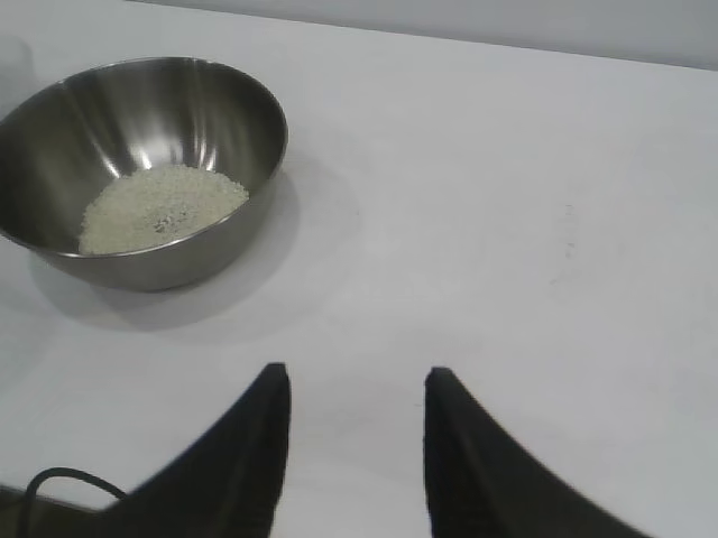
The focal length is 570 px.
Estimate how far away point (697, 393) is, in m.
0.356
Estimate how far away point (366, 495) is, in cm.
31.5
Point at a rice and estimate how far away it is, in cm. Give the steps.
Position in the image: (155, 206)
Edges: (82, 224), (242, 184)
Apparent size = sqrt((242 - 82)^2 + (224 - 184)^2) = 165 px
Physical size: about 12.4 cm
Depth = focal length * physical size / apparent size = 570 * 12.4 / 165 = 42.8 cm
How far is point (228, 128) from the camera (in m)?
0.479
